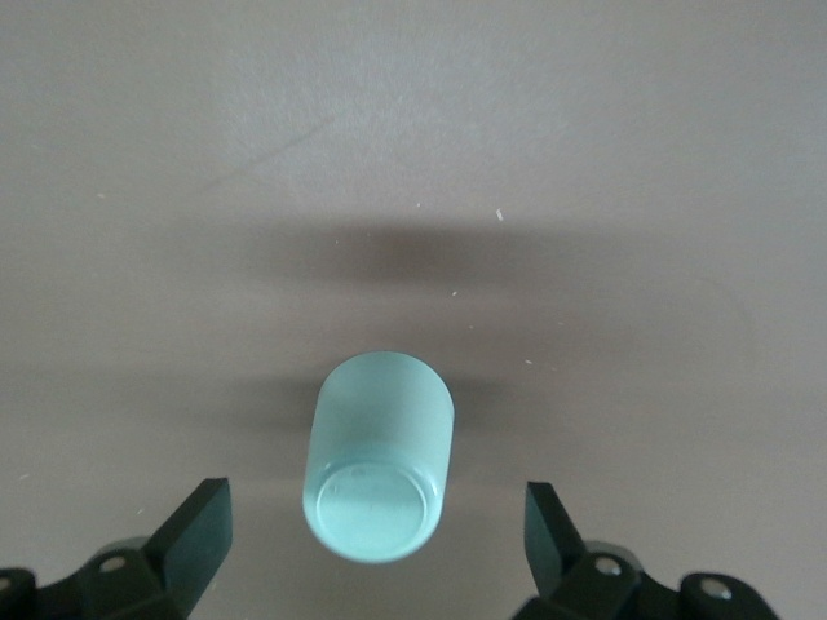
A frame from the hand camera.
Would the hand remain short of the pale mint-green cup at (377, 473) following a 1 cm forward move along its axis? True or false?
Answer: True.
